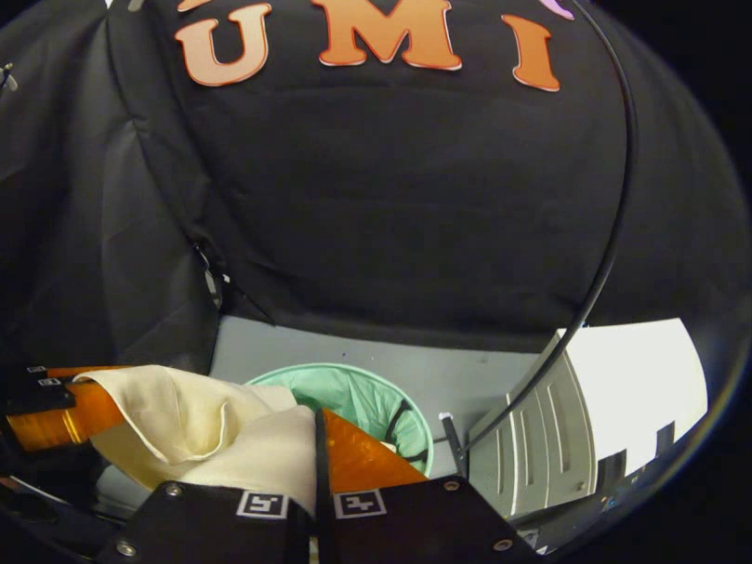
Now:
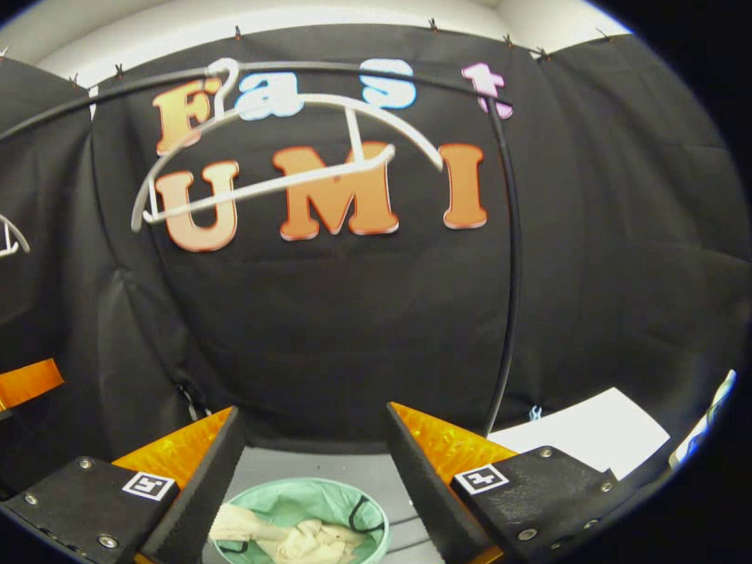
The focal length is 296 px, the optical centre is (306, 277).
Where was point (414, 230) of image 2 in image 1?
[478, 76]
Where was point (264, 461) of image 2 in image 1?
[283, 343]
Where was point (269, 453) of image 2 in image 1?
[290, 333]
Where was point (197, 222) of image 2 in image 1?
[220, 57]
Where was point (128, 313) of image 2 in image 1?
[139, 165]
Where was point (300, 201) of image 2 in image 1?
[344, 29]
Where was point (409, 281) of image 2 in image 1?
[473, 126]
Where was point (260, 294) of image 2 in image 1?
[294, 127]
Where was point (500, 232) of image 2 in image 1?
[575, 103]
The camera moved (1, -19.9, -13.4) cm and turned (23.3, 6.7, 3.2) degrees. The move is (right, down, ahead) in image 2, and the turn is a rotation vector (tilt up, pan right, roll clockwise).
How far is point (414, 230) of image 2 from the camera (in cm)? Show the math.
Same point in image 1: (478, 76)
Lens distortion: too large to triangulate
Estimated depth ≈ 85.9 cm
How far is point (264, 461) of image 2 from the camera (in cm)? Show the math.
Same point in image 1: (283, 343)
Lens distortion: too large to triangulate
Estimated depth ≈ 107.8 cm
